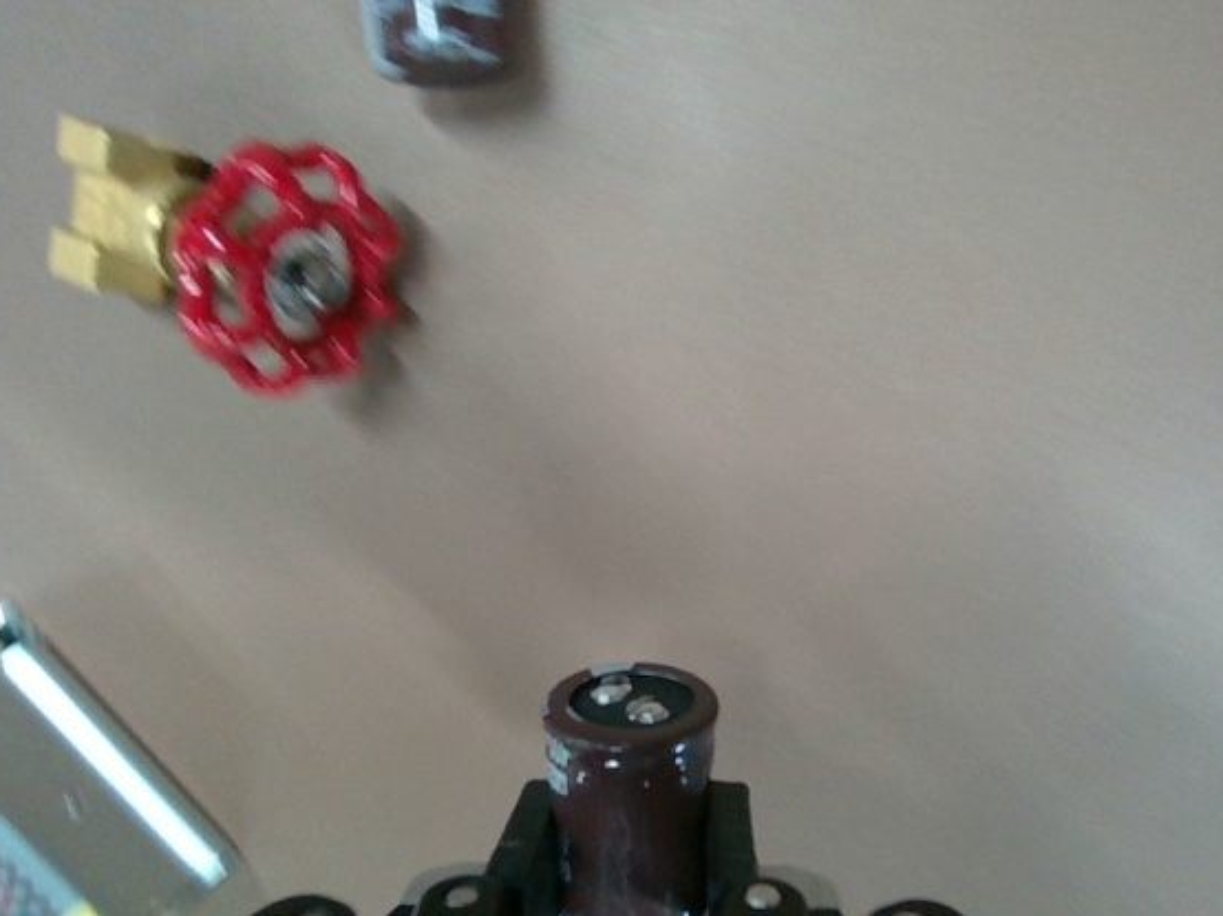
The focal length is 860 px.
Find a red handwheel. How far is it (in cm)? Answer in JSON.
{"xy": [279, 263], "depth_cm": 16.6}
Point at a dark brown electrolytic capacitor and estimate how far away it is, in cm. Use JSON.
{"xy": [427, 43], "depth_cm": 16.2}
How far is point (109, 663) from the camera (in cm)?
24.1
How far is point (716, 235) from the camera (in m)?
0.192
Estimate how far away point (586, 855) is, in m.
0.144
